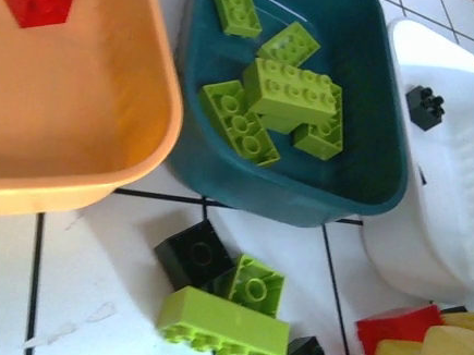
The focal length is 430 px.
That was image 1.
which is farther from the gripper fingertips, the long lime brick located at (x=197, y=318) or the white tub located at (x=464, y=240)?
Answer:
The white tub
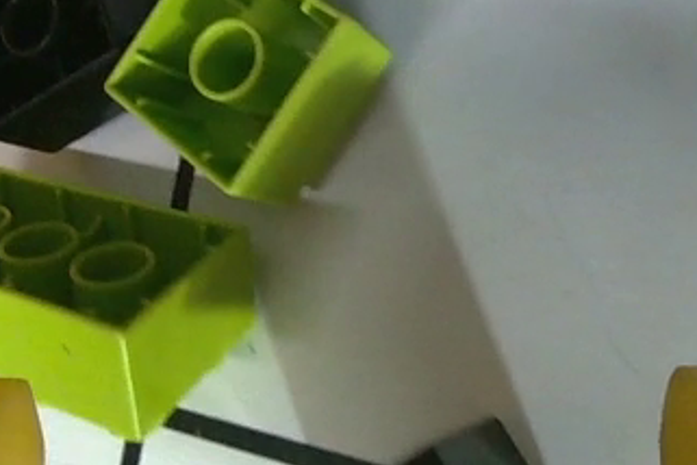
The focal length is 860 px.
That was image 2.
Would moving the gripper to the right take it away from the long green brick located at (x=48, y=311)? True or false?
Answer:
True
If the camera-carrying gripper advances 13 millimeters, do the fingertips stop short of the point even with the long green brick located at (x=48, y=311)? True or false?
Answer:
True
